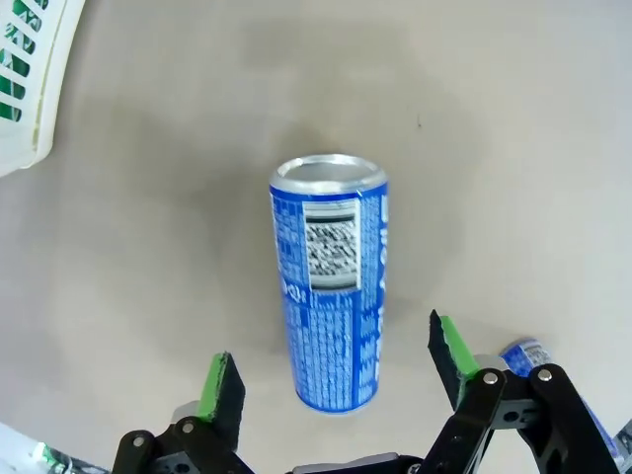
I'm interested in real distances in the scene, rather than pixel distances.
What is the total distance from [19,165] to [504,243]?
28.9cm

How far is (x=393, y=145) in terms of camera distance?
0.175 meters

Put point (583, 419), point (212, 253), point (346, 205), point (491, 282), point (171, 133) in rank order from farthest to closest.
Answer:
point (491, 282), point (212, 253), point (171, 133), point (346, 205), point (583, 419)

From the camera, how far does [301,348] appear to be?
166 mm

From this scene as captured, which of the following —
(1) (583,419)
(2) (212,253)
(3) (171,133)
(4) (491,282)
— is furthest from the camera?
(4) (491,282)

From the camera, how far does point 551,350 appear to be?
258 mm

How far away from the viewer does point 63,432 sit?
0.269 meters

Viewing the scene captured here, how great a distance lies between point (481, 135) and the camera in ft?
0.574

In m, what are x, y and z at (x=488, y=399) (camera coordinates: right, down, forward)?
(0.047, 0.043, 0.084)

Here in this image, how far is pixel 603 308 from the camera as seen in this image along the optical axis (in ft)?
0.805

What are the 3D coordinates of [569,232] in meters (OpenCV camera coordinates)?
(0.175, -0.007, 0.206)

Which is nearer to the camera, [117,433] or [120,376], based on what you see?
[120,376]

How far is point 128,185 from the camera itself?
0.172 m

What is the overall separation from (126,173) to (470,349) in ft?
0.835

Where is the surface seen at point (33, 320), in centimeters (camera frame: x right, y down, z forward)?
(-21.4, 5.9, 20.6)

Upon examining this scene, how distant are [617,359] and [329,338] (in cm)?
37.2

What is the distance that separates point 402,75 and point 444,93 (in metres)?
0.024

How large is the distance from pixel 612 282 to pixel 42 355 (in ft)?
1.580

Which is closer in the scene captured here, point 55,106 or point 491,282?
point 55,106

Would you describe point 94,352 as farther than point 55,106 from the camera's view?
Yes

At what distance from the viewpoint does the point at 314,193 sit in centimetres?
13.0

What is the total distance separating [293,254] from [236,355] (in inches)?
4.59

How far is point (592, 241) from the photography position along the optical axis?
0.693 feet
